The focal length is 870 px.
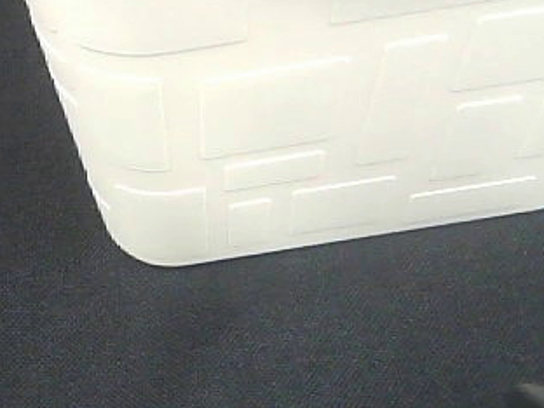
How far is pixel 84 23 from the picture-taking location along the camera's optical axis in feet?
0.817

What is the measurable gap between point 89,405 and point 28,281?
6.6 cm

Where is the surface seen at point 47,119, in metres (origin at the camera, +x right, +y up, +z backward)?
(-0.113, 0.043, -0.432)

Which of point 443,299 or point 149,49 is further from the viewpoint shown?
point 443,299

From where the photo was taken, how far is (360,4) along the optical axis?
26.2 centimetres

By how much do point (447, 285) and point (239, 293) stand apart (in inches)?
3.59

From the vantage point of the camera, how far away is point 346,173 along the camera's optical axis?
0.347 m

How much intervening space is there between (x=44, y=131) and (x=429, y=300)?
20.1 centimetres

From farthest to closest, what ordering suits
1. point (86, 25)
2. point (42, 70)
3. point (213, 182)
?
point (42, 70) > point (213, 182) > point (86, 25)

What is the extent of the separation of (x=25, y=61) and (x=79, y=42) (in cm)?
21.1

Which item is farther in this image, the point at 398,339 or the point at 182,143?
the point at 398,339

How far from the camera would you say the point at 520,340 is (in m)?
0.384

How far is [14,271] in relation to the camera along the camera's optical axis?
0.381 meters

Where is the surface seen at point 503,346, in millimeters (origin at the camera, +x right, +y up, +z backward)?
(96, -60, -382)

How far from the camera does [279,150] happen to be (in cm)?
32.1

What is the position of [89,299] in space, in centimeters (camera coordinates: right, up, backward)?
(-8.0, -4.2, -37.6)

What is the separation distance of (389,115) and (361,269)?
0.100 metres

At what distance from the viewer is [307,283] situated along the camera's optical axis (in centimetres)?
39.1

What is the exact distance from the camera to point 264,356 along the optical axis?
368mm

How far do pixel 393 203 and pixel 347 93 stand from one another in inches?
3.56

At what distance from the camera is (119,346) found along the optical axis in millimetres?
365

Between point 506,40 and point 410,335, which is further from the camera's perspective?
point 410,335

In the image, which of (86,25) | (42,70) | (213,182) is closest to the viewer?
(86,25)
